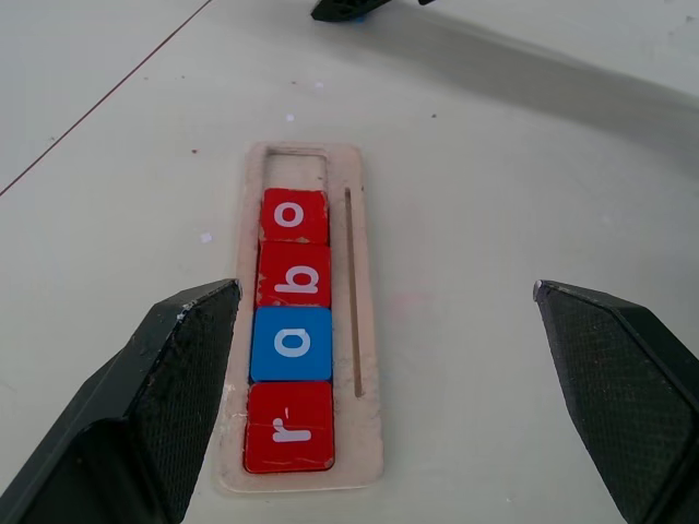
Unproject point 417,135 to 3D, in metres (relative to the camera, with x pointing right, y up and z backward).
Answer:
(0.039, 0.073, -0.246)

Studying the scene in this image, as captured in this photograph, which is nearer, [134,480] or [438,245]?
[134,480]

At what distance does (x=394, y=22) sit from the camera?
0.30m

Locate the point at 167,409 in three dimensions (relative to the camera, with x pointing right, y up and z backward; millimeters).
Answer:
(-28, -22, -66)

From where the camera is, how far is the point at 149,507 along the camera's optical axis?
0.06m

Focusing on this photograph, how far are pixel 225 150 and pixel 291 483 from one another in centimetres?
16.7

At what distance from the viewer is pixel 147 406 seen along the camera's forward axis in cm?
6.1

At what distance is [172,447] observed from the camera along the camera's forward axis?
0.219ft

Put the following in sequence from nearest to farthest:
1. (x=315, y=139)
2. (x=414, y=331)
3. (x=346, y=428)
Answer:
(x=346, y=428), (x=414, y=331), (x=315, y=139)

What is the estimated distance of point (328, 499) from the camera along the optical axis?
0.497 ft

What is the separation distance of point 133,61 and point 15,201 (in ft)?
0.36

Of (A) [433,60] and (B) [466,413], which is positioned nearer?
(B) [466,413]

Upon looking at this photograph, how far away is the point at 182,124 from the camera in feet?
0.78

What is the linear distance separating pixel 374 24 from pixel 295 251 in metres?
0.19

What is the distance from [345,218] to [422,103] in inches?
3.94

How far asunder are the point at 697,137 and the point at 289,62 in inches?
10.44

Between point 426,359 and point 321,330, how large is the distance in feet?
0.15

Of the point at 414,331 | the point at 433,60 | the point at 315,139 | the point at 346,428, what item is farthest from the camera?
the point at 433,60

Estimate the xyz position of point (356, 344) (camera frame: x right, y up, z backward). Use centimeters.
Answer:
(0.3, -3.4, -17.9)

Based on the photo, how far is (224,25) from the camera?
0.910ft

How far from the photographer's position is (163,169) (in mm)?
221

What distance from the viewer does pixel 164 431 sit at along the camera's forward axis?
0.06 metres
